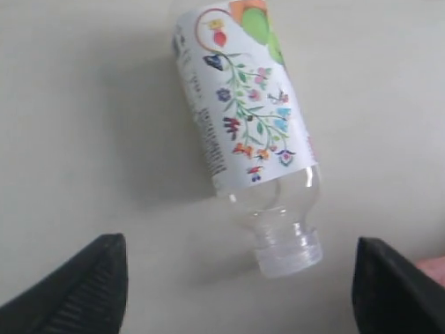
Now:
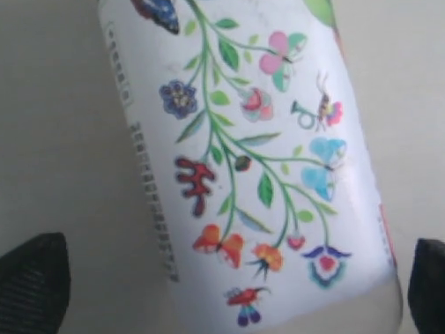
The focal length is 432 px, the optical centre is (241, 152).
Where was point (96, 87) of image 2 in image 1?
[172, 102]
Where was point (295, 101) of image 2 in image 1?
[269, 94]
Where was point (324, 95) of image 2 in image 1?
[281, 91]
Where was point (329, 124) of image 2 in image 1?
[283, 102]
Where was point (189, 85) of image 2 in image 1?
[227, 89]
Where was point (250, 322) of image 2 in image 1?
[256, 180]
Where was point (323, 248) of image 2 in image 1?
[284, 151]
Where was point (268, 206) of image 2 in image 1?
[261, 134]
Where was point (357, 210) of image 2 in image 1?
[297, 136]
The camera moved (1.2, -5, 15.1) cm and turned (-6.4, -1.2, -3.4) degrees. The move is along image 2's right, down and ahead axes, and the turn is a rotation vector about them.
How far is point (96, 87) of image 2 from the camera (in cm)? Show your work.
Same point in image 1: (172, 102)
Lens distortion: small
Corrected for the turn = (172, 102) rotated by (6.4, 1.2, 3.4) degrees = (185, 49)
Parallax in x = 185 - 96 = 89 px
Pixels from centre = 185 - 241 = -56 px
Depth = (focal length × move right - pixels from centre × move ahead) / parallax = (432 × 1.2 - (-56) × 15.1) / 89 = (518.4 - (-845.6)) / 89 = 1364 / 89 = 15.3 cm
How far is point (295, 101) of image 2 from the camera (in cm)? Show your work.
Same point in image 1: (269, 94)
Lens distortion: small
Corrected for the turn = (269, 94) rotated by (6.4, 1.2, 3.4) degrees = (284, 46)
Parallax in y = 46 - 101 = -55 px
Pixels from centre = 46 - 152 = -106 px
Depth = (focal length × move down - pixels from centre × move ahead) / parallax = (432 × (-5) - (-106) × 15.1) / (-55) = (-2160 - (-1600.6)) / (-55) = -559.4 / (-55) = 10.2 cm
